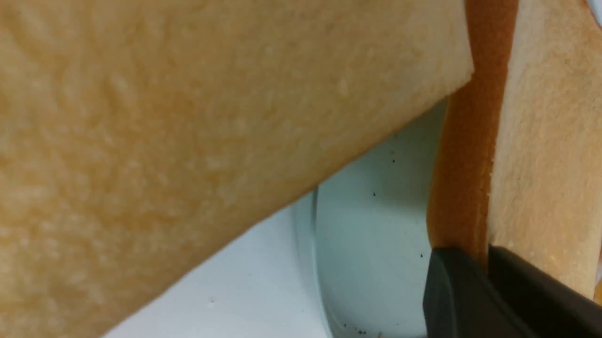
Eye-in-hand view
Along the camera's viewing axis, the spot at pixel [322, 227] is 5.7 in out.
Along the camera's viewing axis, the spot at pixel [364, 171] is 6.0 in out.
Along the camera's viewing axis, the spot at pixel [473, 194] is 4.3 in out.
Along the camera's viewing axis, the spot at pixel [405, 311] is 7.3 in out.
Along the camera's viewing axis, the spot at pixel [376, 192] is 6.3 in out.
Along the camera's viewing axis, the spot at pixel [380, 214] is 6.4 in out.
